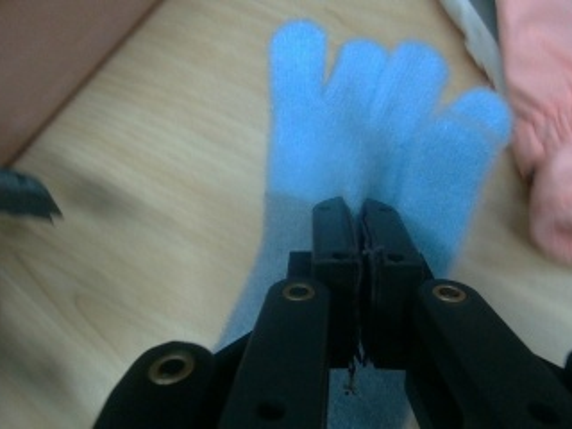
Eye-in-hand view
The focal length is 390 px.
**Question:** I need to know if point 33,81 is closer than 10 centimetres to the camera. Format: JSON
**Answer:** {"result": false}

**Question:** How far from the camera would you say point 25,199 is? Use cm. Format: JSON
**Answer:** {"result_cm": 16.8}

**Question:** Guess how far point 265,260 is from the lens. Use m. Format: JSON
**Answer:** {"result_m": 0.193}

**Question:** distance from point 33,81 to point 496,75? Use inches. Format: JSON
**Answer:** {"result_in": 10.1}

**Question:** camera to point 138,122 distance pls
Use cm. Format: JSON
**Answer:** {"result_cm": 24.5}

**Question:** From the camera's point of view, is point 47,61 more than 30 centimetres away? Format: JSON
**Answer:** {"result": false}

